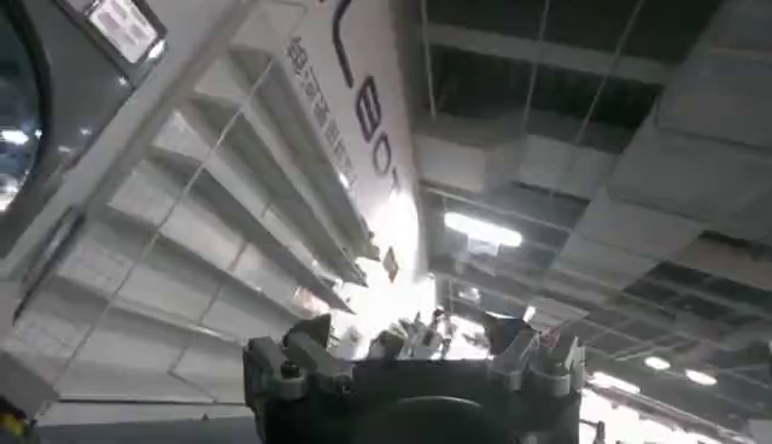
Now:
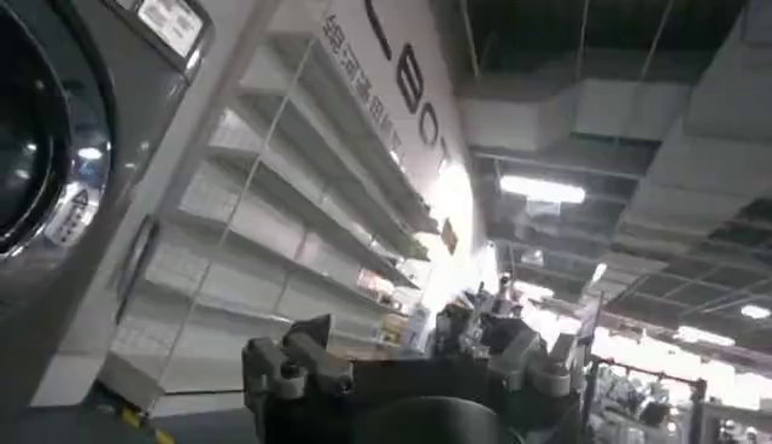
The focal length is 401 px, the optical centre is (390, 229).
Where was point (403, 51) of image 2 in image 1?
[365, 81]
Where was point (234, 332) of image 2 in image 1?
[150, 340]
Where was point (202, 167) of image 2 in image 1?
[140, 165]
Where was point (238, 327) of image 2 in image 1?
[156, 335]
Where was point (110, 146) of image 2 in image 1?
[40, 133]
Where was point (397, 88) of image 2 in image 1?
[355, 115]
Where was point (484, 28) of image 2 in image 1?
[444, 73]
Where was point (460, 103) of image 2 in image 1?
[414, 138]
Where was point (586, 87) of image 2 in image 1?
[530, 142]
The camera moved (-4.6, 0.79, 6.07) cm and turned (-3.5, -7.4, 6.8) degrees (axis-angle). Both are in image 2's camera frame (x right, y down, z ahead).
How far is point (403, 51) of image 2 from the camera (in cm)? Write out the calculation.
Match in image 1: (365, 81)
Lens distortion: small
Without the rotation = (365, 81) rotated by (3.5, 7.4, -6.8) degrees = (398, 54)
Shift in x = 398 - 403 = -5 px, too small to triangulate
Depth: about 317.2 cm
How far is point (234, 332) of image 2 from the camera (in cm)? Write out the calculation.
Match in image 1: (150, 340)
Lens distortion: small
Without the rotation = (150, 340) rotated by (3.5, 7.4, -6.8) degrees = (231, 330)
Shift in x = 231 - 234 = -3 px, too small to triangulate
Depth: about 222.3 cm
